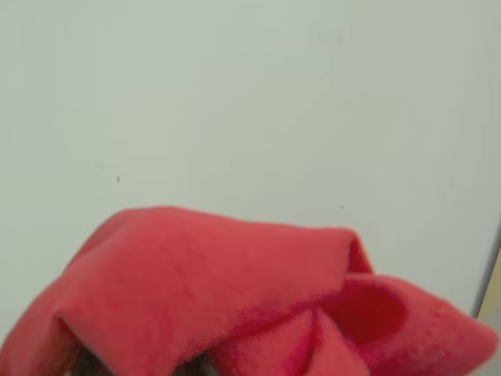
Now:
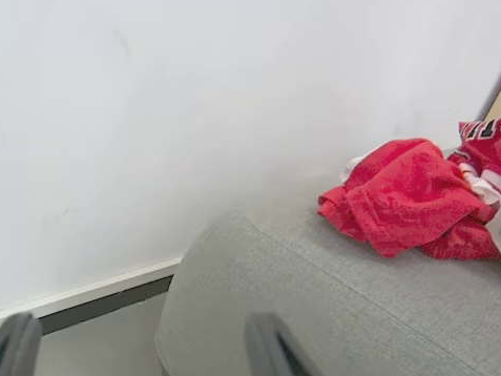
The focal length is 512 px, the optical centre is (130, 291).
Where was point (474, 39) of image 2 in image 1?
[448, 227]
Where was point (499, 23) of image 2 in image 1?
[470, 210]
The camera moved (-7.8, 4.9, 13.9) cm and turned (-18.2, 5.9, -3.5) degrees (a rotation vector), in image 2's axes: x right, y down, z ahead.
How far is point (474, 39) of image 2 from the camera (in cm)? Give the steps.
Match in image 1: (448, 227)
Lens distortion: too large to triangulate
Depth by eye ≈ 115.9 cm
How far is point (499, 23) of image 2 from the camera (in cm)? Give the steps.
Match in image 1: (470, 210)
Lens distortion: too large to triangulate
Depth by eye ≈ 120.4 cm
